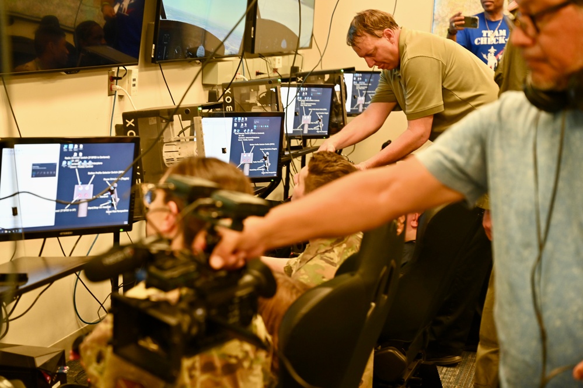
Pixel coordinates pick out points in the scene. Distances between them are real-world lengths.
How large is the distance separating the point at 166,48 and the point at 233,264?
2.97 m

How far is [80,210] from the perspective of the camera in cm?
242

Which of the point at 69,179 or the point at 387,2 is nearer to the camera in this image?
the point at 69,179

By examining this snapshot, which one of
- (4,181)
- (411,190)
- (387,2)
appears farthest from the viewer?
(387,2)

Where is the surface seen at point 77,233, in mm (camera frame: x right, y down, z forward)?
(-847, 155, 2416)

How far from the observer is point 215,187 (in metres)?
1.05

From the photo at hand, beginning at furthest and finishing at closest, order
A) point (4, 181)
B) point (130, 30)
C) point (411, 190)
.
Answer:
point (130, 30)
point (4, 181)
point (411, 190)

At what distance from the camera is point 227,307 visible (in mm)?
977

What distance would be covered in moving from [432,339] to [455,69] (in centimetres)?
138

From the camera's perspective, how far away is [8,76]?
8.45 ft

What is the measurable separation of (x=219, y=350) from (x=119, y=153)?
134cm

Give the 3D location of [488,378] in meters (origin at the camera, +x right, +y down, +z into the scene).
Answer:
(0.80, 0.75, 2.47)

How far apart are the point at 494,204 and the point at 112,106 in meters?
2.73

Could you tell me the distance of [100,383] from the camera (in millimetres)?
1395

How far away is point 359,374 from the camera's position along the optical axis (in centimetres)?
152

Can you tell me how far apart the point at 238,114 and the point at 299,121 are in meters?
1.34

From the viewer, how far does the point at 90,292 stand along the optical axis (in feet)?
11.1

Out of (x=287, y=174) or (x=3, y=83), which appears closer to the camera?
(x=3, y=83)

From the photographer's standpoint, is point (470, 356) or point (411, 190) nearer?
point (411, 190)

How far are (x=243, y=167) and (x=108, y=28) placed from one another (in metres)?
1.04

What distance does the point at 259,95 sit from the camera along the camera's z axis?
403cm

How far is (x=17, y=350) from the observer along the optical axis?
2.12 meters

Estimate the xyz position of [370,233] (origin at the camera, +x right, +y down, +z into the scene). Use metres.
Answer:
(0.17, 0.09, 1.35)
